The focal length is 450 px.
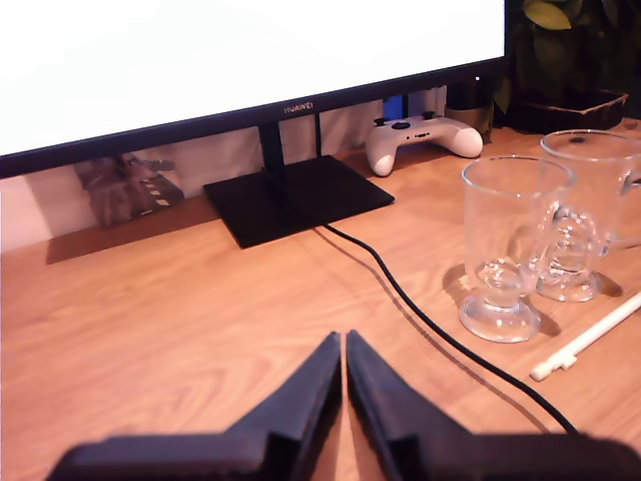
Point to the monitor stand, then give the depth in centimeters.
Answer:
(295,195), 51.8 centimeters

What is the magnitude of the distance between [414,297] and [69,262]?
32.7 centimetres

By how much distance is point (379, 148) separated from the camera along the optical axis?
560 millimetres

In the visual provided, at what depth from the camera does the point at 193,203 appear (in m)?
0.539

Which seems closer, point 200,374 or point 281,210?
point 200,374

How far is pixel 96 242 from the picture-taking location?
470 mm

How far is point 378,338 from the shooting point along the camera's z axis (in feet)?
1.029

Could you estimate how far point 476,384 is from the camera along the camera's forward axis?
0.273 meters

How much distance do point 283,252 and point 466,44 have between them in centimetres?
30.3

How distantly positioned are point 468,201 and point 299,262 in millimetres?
182

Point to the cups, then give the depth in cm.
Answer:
[506,252], 26.9 cm

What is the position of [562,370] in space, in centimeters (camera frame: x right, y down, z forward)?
(14.1, 7.4, 27.8)

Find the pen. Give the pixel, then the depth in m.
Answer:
[586,342], 0.293 m

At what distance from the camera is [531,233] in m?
0.259

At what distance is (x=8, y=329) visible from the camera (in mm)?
352

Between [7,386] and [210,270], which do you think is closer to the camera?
[7,386]

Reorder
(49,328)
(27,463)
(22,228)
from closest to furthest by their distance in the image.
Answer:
(27,463) → (49,328) → (22,228)

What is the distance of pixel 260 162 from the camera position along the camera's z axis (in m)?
0.609

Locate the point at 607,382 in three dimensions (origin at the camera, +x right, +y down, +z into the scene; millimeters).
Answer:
(162, 78, 267)

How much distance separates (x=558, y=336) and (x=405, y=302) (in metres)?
0.104
